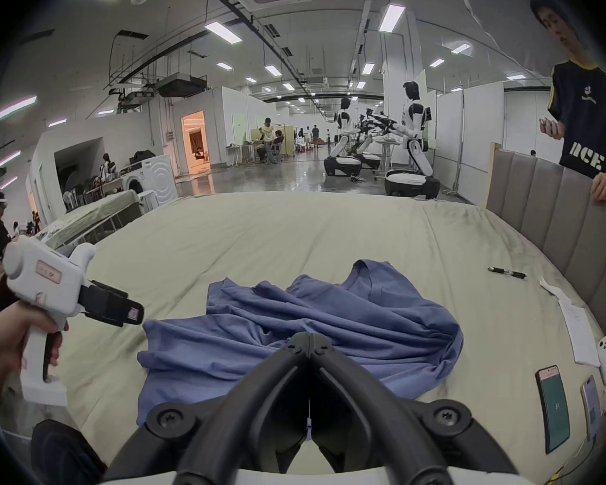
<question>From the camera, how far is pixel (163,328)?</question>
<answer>23.8 centimetres.</answer>
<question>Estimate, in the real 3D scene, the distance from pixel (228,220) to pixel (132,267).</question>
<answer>37.7 centimetres.</answer>
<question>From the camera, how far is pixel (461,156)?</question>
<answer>233.2 centimetres.</answer>
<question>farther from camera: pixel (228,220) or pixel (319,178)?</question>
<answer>Pixel (319,178).</answer>
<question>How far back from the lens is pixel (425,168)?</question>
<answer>209.7 centimetres.</answer>
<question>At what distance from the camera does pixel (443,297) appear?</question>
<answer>31.7 centimetres.</answer>
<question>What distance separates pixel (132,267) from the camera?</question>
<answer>45.7 centimetres.</answer>
